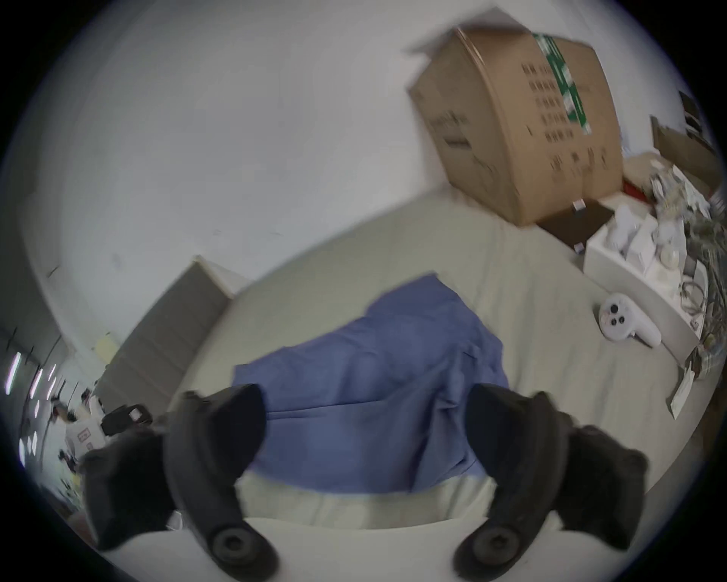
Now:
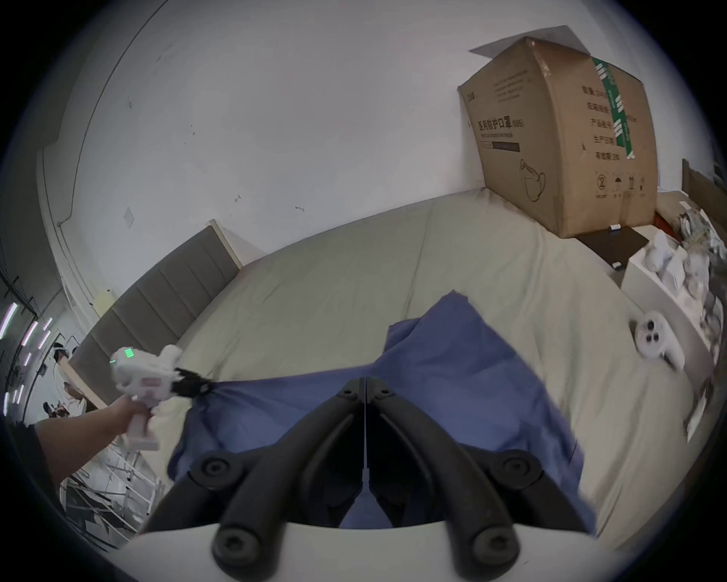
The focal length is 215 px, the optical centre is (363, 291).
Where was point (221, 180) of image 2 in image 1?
[199, 217]
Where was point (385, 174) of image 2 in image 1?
[350, 188]
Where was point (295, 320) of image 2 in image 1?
[284, 343]
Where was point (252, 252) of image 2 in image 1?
[239, 281]
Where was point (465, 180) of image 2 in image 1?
[428, 181]
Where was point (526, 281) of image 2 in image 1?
[481, 279]
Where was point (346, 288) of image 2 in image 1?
[324, 307]
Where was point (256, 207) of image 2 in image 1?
[236, 238]
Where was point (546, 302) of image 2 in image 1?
[500, 296]
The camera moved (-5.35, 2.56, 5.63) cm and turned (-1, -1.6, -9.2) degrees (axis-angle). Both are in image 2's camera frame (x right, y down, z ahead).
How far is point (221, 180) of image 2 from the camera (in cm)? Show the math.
Same point in image 1: (199, 217)
Lens distortion: too large to triangulate
Depth by eye ≈ 96.0 cm
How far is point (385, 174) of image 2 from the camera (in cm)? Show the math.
Same point in image 1: (350, 188)
Lens distortion: too large to triangulate
Depth by eye ≈ 89.5 cm
